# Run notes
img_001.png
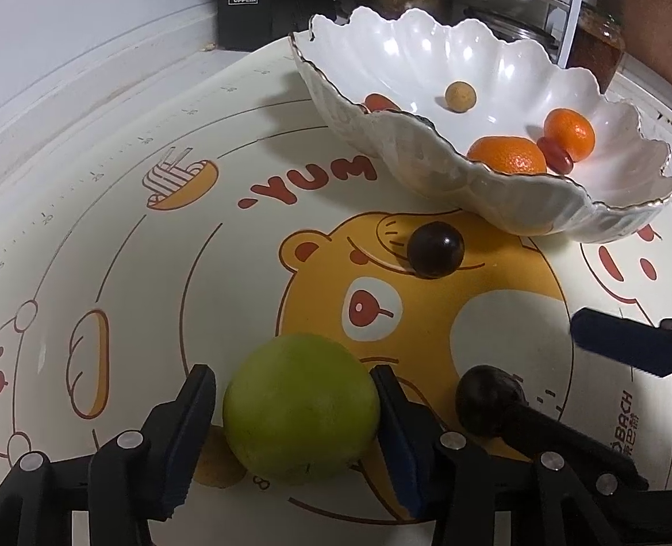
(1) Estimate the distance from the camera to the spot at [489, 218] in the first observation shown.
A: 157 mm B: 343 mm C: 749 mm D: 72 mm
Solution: A: 157 mm
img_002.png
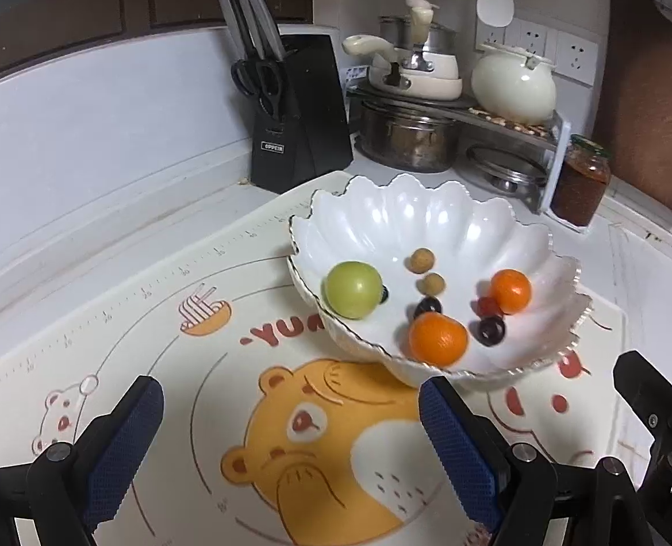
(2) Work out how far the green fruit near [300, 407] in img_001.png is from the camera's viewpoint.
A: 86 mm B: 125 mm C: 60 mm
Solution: A: 86 mm
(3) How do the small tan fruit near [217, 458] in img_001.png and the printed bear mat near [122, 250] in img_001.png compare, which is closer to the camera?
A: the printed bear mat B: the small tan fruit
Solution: B: the small tan fruit
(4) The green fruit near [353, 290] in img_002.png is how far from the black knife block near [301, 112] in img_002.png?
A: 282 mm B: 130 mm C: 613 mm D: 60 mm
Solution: A: 282 mm
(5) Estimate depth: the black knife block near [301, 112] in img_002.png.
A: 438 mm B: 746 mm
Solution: A: 438 mm
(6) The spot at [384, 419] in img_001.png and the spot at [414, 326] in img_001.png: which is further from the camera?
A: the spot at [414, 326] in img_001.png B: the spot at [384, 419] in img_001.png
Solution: A: the spot at [414, 326] in img_001.png
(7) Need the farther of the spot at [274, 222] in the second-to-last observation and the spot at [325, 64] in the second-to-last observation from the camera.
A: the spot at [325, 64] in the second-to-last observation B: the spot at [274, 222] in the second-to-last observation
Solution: A: the spot at [325, 64] in the second-to-last observation
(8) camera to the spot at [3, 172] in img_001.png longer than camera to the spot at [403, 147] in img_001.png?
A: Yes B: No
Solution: A: Yes
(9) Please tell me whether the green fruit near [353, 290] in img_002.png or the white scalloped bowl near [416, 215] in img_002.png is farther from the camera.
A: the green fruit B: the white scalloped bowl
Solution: B: the white scalloped bowl
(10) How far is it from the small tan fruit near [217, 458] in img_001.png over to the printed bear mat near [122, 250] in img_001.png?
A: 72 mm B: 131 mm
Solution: B: 131 mm
